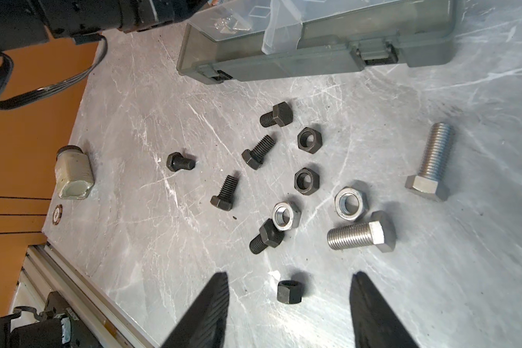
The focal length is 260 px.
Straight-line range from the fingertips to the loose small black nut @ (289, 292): 0.134 meters.
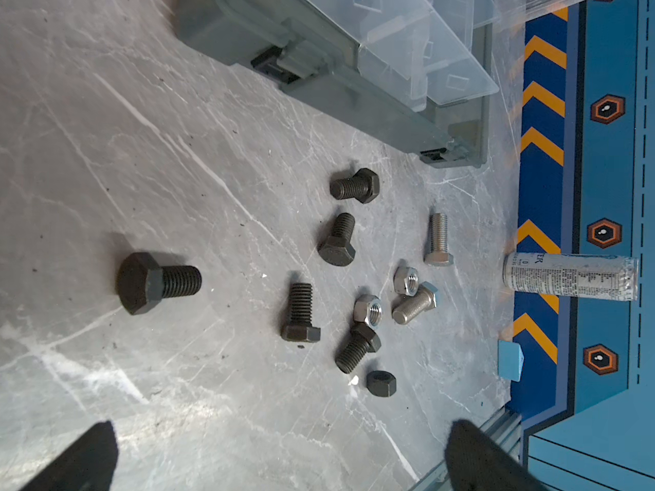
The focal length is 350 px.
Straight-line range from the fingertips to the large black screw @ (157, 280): 0.078 meters.
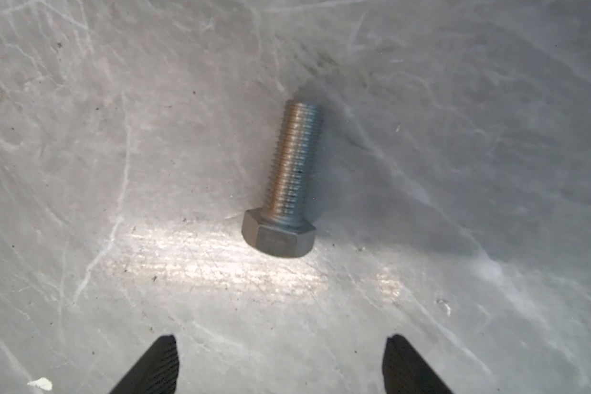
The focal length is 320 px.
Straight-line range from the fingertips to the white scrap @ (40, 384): 0.148 meters.
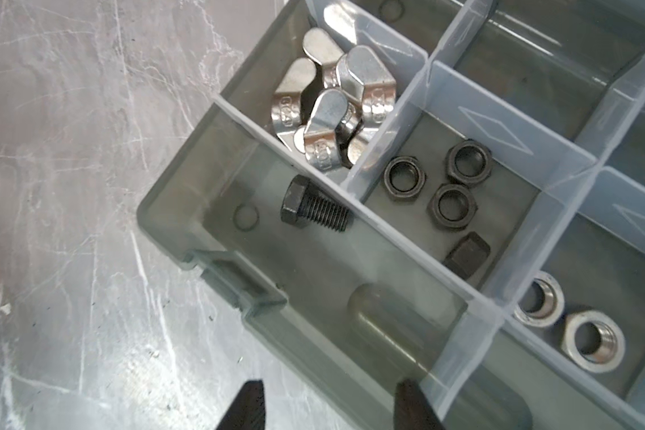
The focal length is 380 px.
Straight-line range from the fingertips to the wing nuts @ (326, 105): 0.122 meters.
